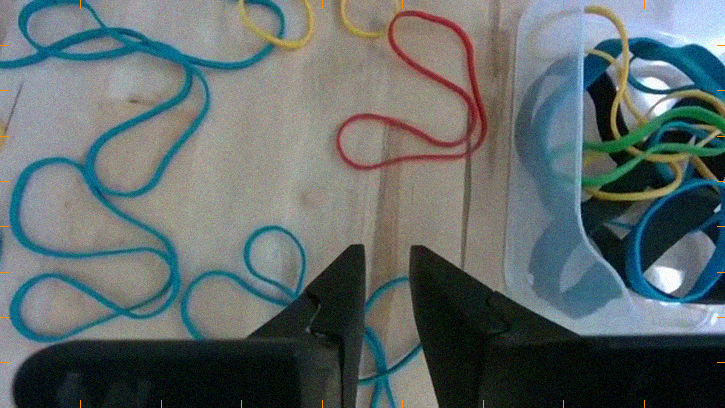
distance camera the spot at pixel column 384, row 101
around 188 millimeters
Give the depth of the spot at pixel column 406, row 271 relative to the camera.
around 174 millimeters
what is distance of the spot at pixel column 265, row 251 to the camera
around 166 millimeters
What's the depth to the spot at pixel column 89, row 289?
around 151 millimeters
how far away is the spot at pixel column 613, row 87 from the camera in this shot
around 188 millimeters
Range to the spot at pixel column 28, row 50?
around 165 millimeters
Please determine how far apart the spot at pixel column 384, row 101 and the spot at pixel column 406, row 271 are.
around 85 millimeters
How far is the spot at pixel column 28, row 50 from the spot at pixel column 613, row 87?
around 281 millimeters
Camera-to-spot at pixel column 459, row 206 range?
around 184 millimeters
